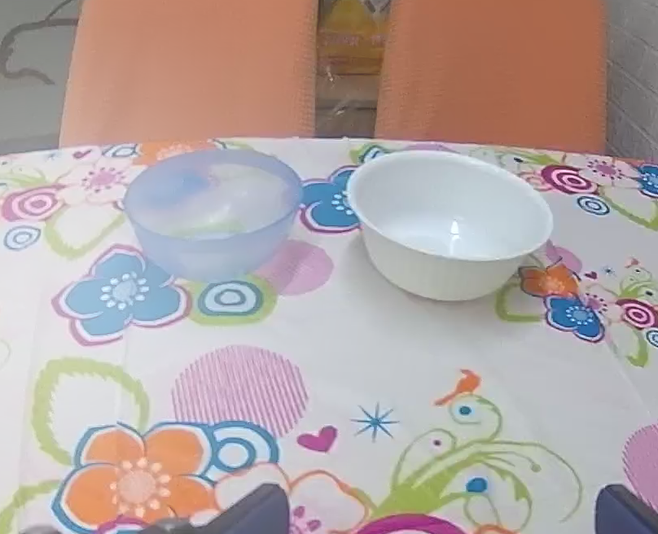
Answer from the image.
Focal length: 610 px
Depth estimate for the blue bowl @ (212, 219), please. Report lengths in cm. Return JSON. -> {"result_cm": 38.7}
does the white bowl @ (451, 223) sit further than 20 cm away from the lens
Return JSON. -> {"result": true}
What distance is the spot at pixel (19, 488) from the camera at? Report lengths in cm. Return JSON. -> {"result_cm": 22.8}
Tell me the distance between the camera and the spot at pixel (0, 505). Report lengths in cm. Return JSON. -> {"result_cm": 22.0}
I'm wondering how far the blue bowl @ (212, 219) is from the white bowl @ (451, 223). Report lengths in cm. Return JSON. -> {"result_cm": 15.4}
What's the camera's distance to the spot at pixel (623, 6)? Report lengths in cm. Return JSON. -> {"result_cm": 105.4}
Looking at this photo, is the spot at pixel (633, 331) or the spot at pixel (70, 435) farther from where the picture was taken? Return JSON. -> {"result": "spot at pixel (633, 331)"}
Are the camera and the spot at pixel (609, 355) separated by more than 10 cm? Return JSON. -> {"result": true}
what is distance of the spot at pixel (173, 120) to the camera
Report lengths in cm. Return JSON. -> {"result_cm": 85.3}
